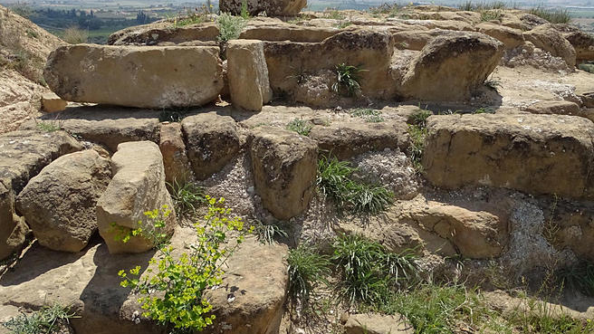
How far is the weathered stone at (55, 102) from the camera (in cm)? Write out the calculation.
Edges: (40, 103), (67, 103)
Actual size: about 31.8 cm
Size in the image = 67 - 40 = 27 px
Focal length: about 460 px
Depth = focal length * actual size / size in the image = 460 * 31.8 / 27 = 541.8 cm
